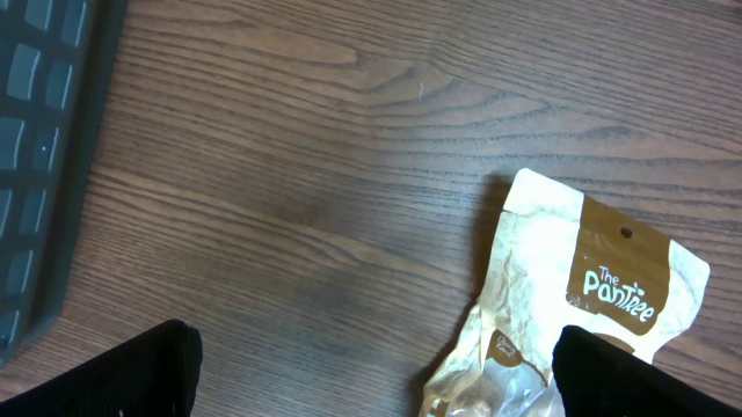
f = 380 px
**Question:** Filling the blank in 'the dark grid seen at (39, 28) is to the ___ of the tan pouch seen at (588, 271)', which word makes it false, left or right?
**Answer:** right

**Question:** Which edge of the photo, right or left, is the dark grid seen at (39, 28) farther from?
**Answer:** right

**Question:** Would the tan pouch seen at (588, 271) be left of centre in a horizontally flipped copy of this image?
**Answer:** yes

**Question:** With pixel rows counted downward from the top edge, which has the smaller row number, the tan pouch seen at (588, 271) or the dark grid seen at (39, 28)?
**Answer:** the dark grid

